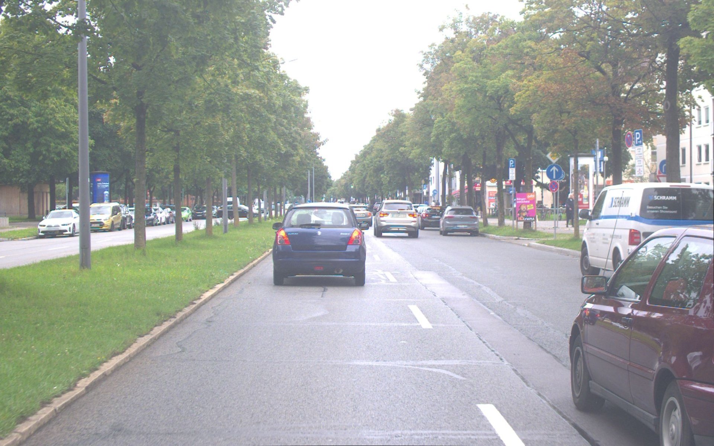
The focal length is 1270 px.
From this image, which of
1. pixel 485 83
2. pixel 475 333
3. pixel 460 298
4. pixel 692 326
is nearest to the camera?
pixel 692 326

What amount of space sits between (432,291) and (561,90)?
49.8ft

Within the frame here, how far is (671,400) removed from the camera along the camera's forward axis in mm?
7017

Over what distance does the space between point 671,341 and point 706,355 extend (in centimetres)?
73

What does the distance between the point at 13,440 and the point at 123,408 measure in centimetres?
176

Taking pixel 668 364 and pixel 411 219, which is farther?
pixel 411 219

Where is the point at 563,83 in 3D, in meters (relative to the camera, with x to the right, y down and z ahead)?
(6.27, -4.03, 38.17)

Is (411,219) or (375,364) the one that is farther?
(411,219)

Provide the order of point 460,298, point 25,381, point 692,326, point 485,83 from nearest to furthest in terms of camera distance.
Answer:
point 692,326
point 25,381
point 460,298
point 485,83

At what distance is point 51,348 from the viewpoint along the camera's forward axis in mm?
11200

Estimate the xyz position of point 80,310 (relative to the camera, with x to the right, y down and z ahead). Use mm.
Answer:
(-3255, 1086, 15100)

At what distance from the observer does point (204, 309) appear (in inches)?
672

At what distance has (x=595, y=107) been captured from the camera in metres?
37.3

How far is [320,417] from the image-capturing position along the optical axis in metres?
9.00

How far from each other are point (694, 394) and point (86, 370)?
17.5ft

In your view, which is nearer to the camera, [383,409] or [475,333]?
[383,409]

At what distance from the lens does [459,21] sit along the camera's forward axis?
76725mm

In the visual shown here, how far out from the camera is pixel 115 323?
13708mm

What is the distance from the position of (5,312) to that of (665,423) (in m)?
9.46

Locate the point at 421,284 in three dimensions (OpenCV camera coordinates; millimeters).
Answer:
(1266, 1231, 24039)

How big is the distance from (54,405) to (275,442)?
171 cm

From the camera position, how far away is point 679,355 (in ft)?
22.3

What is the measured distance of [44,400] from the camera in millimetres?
8598
